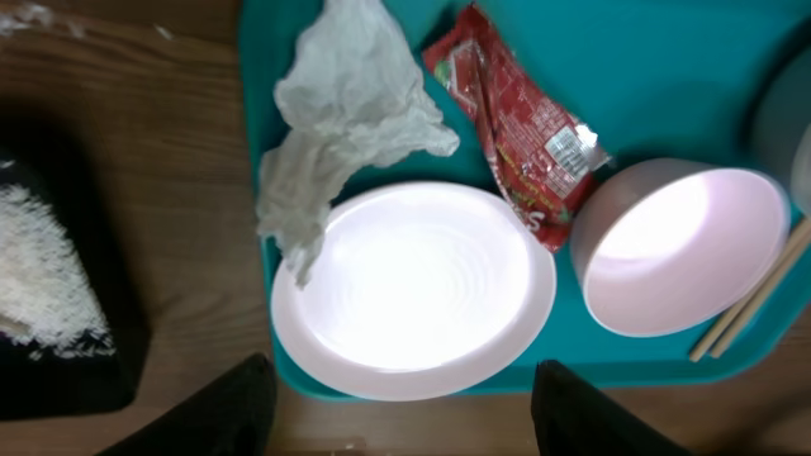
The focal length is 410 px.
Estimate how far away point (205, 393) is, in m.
0.071
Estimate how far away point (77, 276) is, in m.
0.240
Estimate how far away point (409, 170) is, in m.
0.245
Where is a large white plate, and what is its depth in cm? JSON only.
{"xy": [412, 291], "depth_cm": 29.3}
